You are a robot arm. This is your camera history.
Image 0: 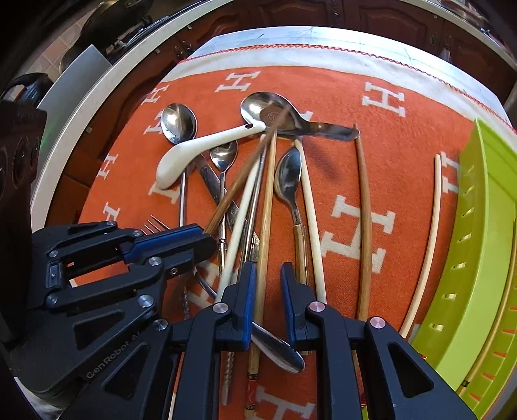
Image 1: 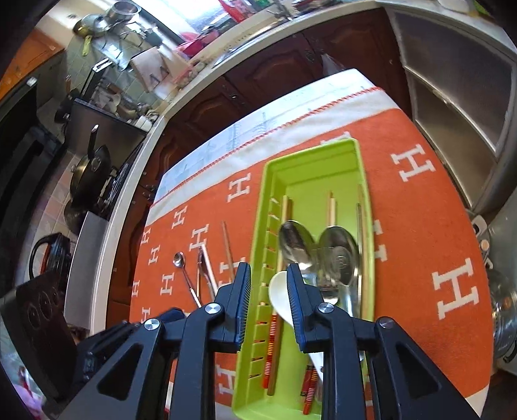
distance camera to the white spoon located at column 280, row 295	18.2 cm
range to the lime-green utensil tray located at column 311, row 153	22.8 cm
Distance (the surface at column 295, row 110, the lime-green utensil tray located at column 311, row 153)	20.0 cm
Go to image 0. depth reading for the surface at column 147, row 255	10.0 cm
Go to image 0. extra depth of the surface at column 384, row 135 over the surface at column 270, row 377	3.1 cm
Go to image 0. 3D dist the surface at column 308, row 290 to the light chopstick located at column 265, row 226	5.7 cm
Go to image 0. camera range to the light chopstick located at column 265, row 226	13.6 cm
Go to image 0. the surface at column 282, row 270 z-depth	11.1 cm
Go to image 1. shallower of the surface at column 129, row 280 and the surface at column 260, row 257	the surface at column 260, row 257
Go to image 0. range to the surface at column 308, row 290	9.4 cm
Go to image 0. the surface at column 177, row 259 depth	10.7 cm
